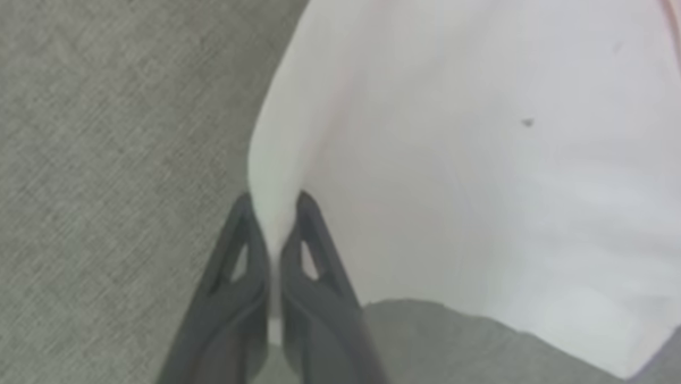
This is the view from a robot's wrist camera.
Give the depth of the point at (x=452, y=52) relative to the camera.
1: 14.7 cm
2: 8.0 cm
1: 14.7 cm
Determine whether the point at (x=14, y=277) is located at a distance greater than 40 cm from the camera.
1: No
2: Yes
1: No
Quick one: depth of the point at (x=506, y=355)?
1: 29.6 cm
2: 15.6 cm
2: 15.6 cm
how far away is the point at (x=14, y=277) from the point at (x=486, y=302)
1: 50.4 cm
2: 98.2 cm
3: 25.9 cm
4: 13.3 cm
4: 13.3 cm
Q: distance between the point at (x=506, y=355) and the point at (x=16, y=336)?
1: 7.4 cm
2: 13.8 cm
2: 13.8 cm
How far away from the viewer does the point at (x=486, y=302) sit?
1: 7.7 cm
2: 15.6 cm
2: 15.6 cm
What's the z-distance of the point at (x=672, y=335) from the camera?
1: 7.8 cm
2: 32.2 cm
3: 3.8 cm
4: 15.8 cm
4: 15.8 cm
